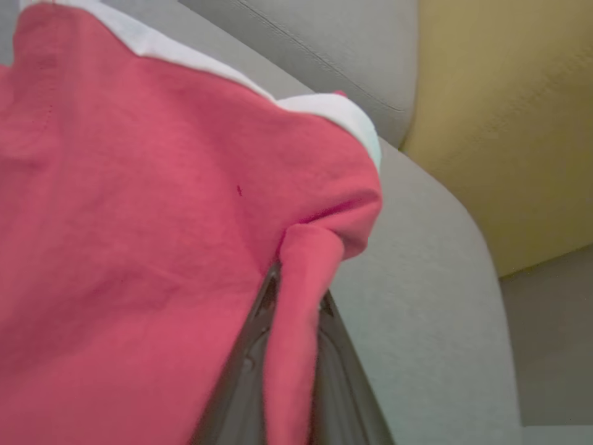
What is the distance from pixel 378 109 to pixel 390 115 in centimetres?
2.4

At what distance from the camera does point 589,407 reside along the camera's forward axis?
0.399m

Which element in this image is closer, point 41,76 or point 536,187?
point 41,76

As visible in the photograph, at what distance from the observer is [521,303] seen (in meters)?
0.533

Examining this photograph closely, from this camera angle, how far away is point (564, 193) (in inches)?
15.75

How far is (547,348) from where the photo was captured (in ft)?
1.527

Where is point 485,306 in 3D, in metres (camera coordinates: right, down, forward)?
(0.186, 0.083, 0.296)

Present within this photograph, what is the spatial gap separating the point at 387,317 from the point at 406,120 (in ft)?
1.307

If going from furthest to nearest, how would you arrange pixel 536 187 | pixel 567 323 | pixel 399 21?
pixel 399 21 → pixel 567 323 → pixel 536 187

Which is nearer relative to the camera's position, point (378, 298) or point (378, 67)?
point (378, 298)

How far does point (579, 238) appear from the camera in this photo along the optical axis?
1.457ft

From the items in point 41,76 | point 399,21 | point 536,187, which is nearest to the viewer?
point 41,76

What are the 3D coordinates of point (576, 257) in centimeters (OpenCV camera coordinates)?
(45.6, 5.6, 49.0)

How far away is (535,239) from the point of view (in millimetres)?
465

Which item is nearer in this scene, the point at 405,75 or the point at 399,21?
the point at 405,75

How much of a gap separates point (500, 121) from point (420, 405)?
0.363m

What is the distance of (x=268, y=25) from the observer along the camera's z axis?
41.8 cm

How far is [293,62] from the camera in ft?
1.402

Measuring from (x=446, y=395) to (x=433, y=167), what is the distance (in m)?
0.343

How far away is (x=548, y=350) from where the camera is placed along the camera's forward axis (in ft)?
1.520

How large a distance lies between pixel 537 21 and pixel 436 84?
163 mm

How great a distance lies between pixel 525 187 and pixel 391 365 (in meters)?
0.361

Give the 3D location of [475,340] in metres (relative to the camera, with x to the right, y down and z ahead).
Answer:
(0.153, 0.101, 0.253)
